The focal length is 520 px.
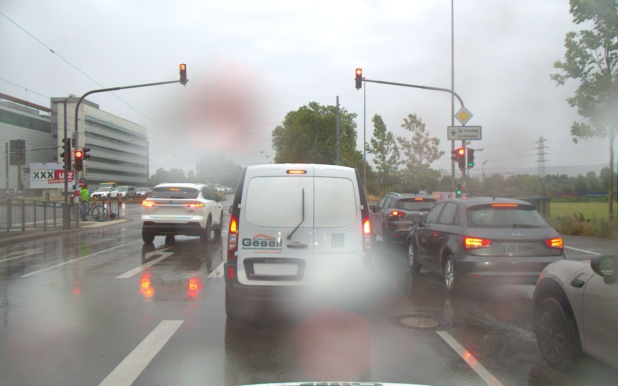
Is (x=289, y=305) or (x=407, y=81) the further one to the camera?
(x=407, y=81)

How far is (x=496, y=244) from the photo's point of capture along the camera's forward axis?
7.31 metres

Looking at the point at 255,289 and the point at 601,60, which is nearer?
the point at 255,289

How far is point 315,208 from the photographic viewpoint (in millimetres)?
5790

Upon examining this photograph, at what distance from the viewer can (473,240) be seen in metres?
7.50

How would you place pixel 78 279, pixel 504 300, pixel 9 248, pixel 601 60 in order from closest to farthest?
pixel 504 300 → pixel 9 248 → pixel 601 60 → pixel 78 279

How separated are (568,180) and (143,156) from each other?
1722 centimetres

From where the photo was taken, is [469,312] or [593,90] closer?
[469,312]

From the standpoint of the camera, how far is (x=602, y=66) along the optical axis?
54.8 ft

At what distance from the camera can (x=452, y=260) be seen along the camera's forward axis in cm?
789

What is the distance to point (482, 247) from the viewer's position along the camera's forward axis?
7356mm

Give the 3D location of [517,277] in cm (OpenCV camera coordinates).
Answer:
(283, 116, 723)

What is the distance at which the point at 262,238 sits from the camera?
18.9ft

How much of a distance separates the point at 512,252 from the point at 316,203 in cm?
324

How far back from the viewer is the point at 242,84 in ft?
18.8

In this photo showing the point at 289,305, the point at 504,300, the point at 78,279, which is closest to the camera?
the point at 289,305

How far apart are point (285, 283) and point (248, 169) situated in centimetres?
127

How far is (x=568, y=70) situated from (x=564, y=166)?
6472 mm

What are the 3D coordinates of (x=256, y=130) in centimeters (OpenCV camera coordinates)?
(-64, -63, 577)

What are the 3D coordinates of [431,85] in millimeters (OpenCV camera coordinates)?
(5248, -4477, 23282)

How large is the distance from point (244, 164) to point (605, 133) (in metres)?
15.0

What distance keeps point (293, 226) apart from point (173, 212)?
357 inches

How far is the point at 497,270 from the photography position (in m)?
7.23
